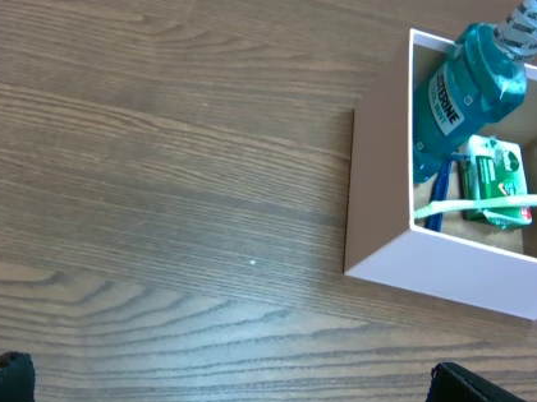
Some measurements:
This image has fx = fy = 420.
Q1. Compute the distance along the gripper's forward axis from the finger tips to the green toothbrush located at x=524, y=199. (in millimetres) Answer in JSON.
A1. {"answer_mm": 274}

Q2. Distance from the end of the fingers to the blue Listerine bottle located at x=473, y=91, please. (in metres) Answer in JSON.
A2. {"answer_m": 0.30}

